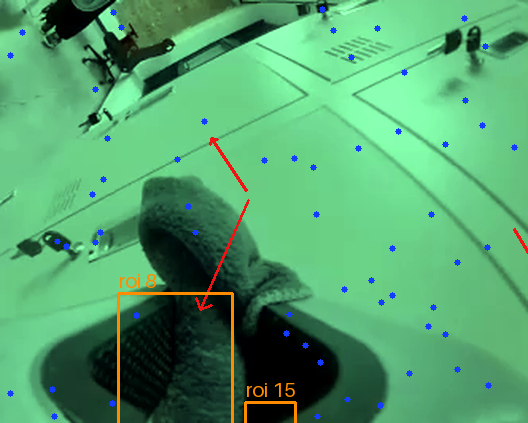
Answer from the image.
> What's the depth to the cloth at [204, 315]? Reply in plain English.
Approximately 8.8 cm.
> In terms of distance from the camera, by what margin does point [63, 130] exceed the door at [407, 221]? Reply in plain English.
About 139.3 cm.
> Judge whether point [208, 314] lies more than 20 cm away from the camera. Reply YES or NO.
NO
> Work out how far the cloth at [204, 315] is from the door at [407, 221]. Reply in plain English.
Approximately 11.7 cm.
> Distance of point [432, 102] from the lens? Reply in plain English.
The camera is 17.5 cm from point [432, 102].
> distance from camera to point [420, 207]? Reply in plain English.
About 13.4 cm from the camera.
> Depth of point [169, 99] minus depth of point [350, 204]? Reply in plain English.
That's about 20.5 cm.
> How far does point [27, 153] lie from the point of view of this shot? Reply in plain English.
110.4 cm from the camera.
